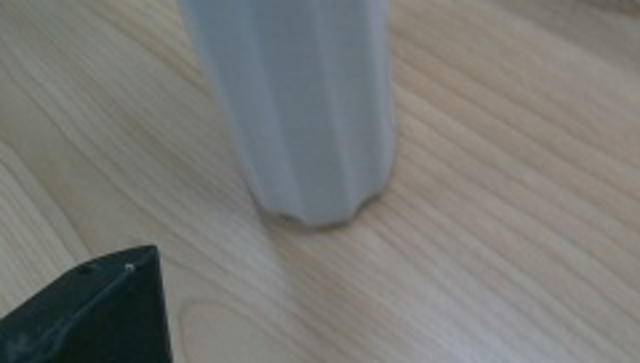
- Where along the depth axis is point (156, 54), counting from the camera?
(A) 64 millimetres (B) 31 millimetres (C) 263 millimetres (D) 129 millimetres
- C
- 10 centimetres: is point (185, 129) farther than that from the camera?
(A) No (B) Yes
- B
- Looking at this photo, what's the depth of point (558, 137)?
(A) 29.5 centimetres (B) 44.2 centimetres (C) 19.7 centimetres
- C
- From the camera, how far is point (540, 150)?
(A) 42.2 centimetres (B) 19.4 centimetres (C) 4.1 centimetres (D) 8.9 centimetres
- B
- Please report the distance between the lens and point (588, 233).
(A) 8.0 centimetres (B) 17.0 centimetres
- B
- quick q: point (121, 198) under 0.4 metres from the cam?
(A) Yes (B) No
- A
